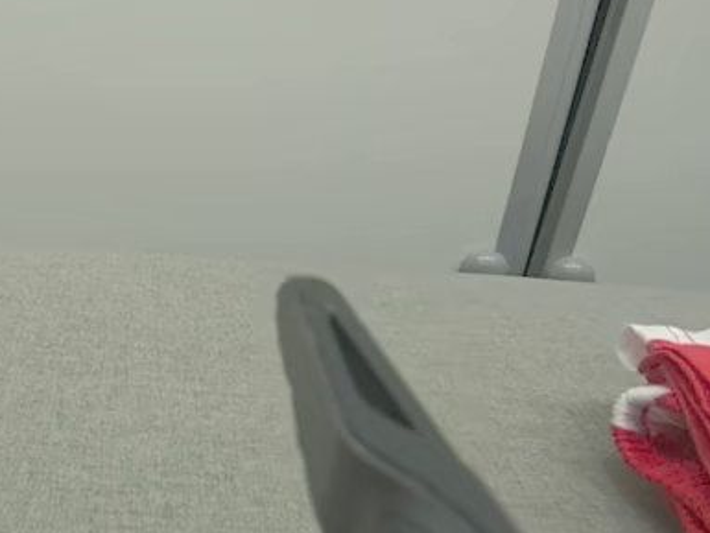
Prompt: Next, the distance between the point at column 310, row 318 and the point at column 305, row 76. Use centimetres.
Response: The distance separating the point at column 310, row 318 and the point at column 305, row 76 is roughly 64.2 centimetres.

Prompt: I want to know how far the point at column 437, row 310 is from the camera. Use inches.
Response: The point at column 437, row 310 has a depth from the camera of 17.2 inches.

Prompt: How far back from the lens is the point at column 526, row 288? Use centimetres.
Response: The camera sees the point at column 526, row 288 at a depth of 48.0 centimetres.

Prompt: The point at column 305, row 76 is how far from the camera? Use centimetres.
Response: The point at column 305, row 76 is at a depth of 72.0 centimetres.

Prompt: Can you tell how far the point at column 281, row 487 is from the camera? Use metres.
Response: In camera coordinates, the point at column 281, row 487 has a depth of 0.299 metres.

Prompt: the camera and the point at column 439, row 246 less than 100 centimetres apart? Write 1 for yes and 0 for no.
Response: 1

